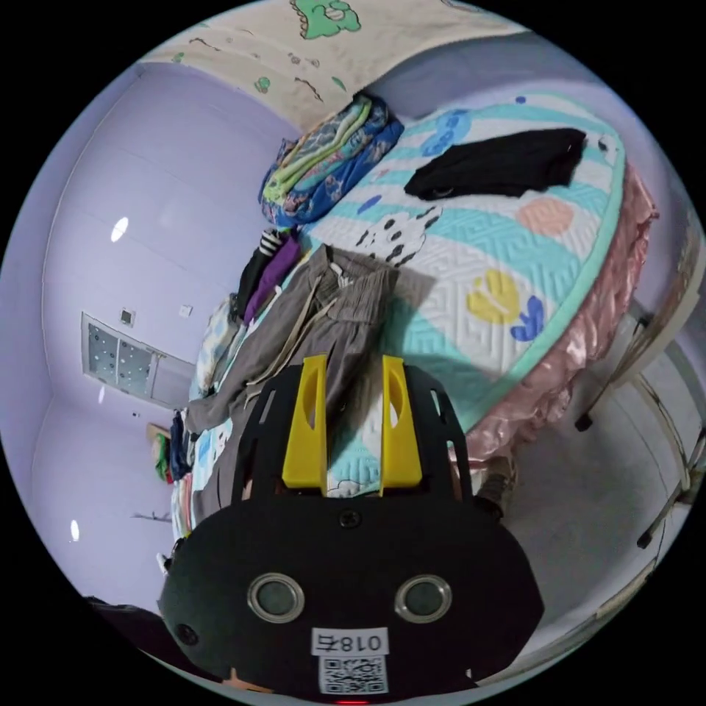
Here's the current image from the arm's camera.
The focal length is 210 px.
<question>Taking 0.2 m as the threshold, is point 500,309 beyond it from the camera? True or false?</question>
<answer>False</answer>
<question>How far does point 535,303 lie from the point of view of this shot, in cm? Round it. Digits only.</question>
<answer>13</answer>
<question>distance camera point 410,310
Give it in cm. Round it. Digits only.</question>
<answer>20</answer>
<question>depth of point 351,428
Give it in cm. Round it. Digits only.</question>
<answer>22</answer>
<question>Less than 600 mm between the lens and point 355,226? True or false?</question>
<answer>True</answer>
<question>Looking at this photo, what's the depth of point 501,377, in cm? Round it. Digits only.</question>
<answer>15</answer>
